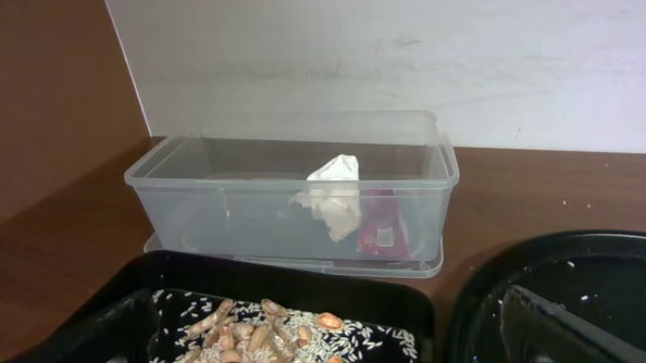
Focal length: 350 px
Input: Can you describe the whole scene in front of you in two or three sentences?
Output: A clear plastic container holding a crumpled white tissue-like item and a pink item stands on a dark brown wooden surface against a pale wall. In front of it is a black container with white rice-like grains and larger tan pieces that look like nuts. To the right is a black rounded container with a few white grains in it, and dark gripper fingers show at the lower edges.
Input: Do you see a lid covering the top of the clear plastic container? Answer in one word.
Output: No
Input: Please tell me the depth of the tub at <233, 203> as seen from the camera. Use inches. Use a full sentence.
Output: The camera is separated from the tub at <233, 203> by 12.0 inches.
Input: Tell me how far into the scene the rice at <318, 340> sits, measured from the camera. Use inches. Tell me briefly.
Output: The rice at <318, 340> is at a depth of 11.3 inches.
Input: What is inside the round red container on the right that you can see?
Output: It's black, with a few white grains.
Input: What's the camera's distance to the napkin at <333, 192>, in inches? Use a full sentence.
Output: The distance between the lens and the napkin at <333, 192> is 11.8 inches.
